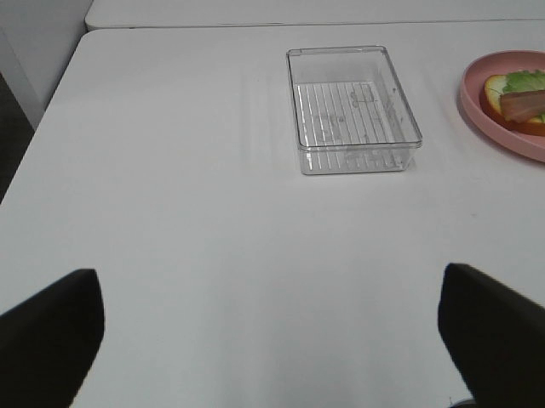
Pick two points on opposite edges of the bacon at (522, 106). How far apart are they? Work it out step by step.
Actual span ≈ 3.8 cm
Opposite edges: (521, 91), (524, 121)
Span in pixels = √((524 - 521)² + (121 - 91)²) = 30 px
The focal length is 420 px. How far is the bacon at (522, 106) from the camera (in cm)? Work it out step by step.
Distance from the camera = focal length · actual span / span in pixels = 420 · 3.8 / 30 = 53.2 cm
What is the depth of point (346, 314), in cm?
37.0
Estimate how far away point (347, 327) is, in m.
0.363
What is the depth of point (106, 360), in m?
0.346
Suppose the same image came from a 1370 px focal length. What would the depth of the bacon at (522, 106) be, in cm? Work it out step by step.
Distance from the camera = focal length · actual span / span in pixels = 1370 · 3.8 / 30 = 173.5 cm
